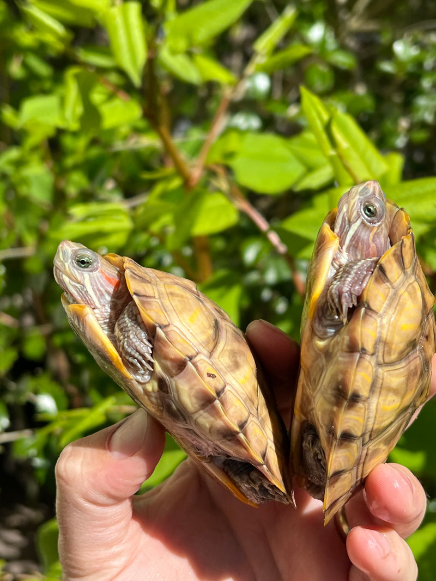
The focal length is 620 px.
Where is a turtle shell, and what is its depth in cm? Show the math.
Pixel: (192, 375)
Edge pixels: (66, 241), (289, 501)
Apparent size = √((289 - 66)² + (501 - 241)²) = 343 px
Actual size ≈ 8.8 cm
Depth = focal length · actual size / apparent size = 620 · 8.8 / 343 = 15.9 cm
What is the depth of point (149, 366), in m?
0.16
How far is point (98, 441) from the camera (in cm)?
17.1
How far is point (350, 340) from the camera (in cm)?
14.3
